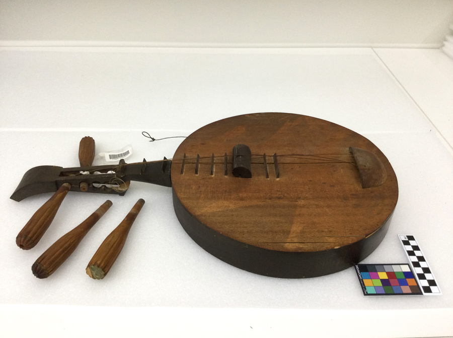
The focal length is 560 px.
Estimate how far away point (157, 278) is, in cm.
88.6
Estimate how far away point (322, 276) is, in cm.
88.4
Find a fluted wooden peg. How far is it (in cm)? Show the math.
Position in the image: (112, 245)
Edges: (91, 277), (142, 199)
Size in pixels = √((142 - 91)² + (277 - 199)²) = 93 px
Real size ≈ 14.3 cm
Distance = focal length · real size / size in pixels = 560 · 14.3 / 93 = 86.1 cm
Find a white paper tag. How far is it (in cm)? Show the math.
Position in the image: (118, 154)
Edges: (104, 158), (132, 150)
Size in pixels = √((132 - 104)² + (158 - 150)²) = 29 px
Real size ≈ 5.4 cm
Distance = focal length · real size / size in pixels = 560 · 5.4 / 29 = 104.3 cm
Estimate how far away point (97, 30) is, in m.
1.452
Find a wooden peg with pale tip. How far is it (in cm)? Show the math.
Position in the image: (66, 245)
Edges: (35, 275), (111, 202)
Size in pixels = √((111 - 35)² + (275 - 202)²) = 105 px
Real size ≈ 16.3 cm
Distance = focal length · real size / size in pixels = 560 · 16.3 / 105 = 86.9 cm
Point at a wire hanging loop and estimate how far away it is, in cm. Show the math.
Position in the image: (154, 139)
Edges: (141, 134), (186, 136)
Size in pixels = √((186 - 141)² + (136 - 134)²) = 45 px
Real size ≈ 9.3 cm
Distance = focal length · real size / size in pixels = 560 · 9.3 / 45 = 115.7 cm
